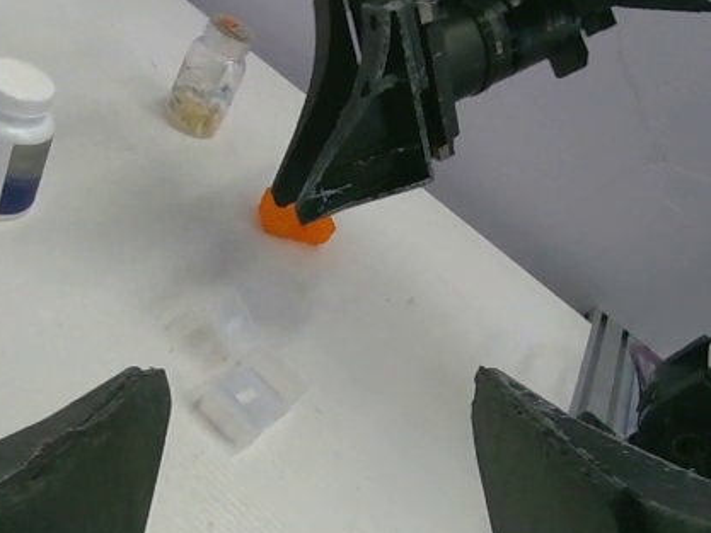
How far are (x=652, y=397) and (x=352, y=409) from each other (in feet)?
0.651

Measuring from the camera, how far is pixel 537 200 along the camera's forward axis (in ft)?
2.479

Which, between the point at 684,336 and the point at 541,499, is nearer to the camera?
the point at 541,499

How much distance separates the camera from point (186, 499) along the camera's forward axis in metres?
0.336

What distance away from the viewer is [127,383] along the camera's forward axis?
0.126 m

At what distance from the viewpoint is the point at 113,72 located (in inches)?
23.18

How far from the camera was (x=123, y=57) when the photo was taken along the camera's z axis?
61.7cm

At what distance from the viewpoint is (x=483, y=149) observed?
757 mm

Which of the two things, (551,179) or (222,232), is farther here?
(551,179)

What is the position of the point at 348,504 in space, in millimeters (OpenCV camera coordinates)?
(-4, 141, 389)

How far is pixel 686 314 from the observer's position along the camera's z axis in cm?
74.3

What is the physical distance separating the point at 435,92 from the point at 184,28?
473 mm

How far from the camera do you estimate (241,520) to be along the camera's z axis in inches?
13.55

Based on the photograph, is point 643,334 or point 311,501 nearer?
point 311,501

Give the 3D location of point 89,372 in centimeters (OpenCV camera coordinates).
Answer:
(-14.7, 5.8, 35.9)

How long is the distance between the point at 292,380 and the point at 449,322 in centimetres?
19.6

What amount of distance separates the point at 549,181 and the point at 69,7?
51.9cm

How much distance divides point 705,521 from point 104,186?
47.0cm

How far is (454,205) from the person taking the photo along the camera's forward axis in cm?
79.1

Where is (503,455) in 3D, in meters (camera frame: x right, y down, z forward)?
(0.027, 0.035, 0.122)

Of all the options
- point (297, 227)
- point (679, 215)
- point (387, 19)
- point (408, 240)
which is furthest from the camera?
point (679, 215)

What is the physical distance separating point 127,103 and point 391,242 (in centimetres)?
26.4

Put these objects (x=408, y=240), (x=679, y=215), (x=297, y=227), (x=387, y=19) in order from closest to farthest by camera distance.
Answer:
(x=387, y=19)
(x=297, y=227)
(x=408, y=240)
(x=679, y=215)
